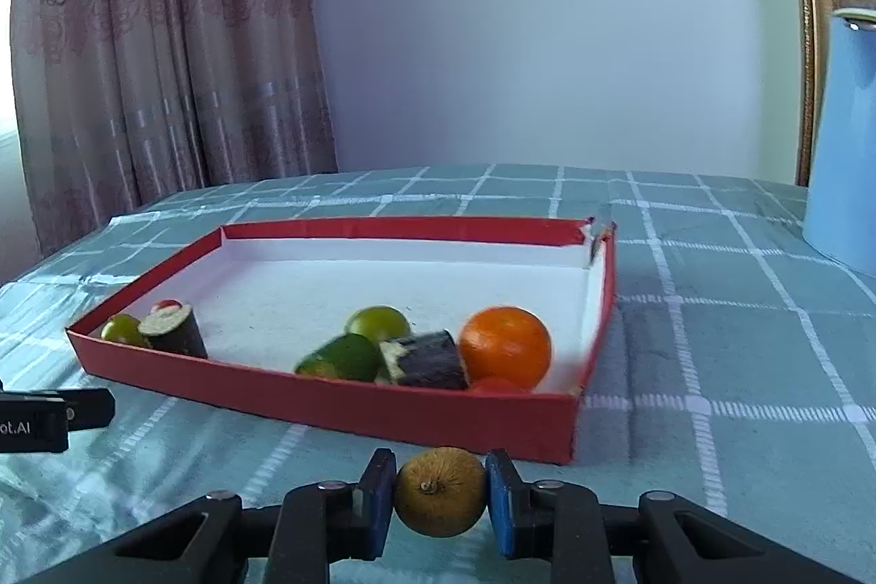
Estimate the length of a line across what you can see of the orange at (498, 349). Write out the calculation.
Actual span ≈ 4.2 cm
Edge pixels: (458, 349), (552, 349)
Apparent span = 552 − 458 = 94 px
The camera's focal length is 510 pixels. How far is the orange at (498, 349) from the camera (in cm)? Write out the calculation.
Distance = focal length × actual span ÷ apparent span = 510 × 4.2 ÷ 94 = 22.8 cm
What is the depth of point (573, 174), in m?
0.594
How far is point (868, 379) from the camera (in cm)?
20.6
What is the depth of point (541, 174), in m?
0.599
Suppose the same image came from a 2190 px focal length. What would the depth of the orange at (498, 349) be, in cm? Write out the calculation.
Distance = focal length × actual span ÷ apparent span = 2190 × 4.2 ÷ 94 = 97.9 cm
